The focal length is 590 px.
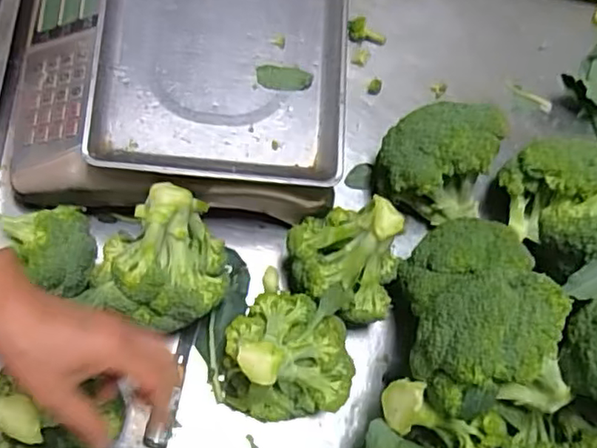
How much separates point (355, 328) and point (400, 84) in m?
0.309

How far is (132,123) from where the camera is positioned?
22.19 inches

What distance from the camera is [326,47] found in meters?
0.618

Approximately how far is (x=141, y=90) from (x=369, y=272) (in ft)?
0.931

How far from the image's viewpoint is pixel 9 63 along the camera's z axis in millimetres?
669

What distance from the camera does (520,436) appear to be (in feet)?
1.804

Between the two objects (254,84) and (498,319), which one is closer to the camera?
(498,319)

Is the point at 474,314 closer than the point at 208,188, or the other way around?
the point at 474,314

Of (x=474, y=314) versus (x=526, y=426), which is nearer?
(x=474, y=314)

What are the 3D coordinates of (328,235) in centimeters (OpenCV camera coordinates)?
(2.8, 1.4, 59.3)

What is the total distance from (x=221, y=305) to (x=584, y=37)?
0.561m

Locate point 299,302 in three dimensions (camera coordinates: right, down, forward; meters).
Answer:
(0.000, 0.077, 0.567)

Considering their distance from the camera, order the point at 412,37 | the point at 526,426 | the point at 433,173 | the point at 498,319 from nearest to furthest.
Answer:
the point at 498,319 < the point at 526,426 < the point at 433,173 < the point at 412,37

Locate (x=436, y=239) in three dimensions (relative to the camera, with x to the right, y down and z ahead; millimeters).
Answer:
(132, 18, 599)

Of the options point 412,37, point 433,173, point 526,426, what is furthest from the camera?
point 412,37

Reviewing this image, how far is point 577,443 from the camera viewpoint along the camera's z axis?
526 millimetres

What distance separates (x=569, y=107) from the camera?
2.554 feet

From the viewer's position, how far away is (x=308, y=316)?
560mm

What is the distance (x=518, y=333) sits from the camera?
47.0 centimetres

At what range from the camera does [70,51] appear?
2.032ft

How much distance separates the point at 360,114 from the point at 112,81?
0.976 feet

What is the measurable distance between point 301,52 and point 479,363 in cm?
34.4

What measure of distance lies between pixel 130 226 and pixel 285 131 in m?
0.200
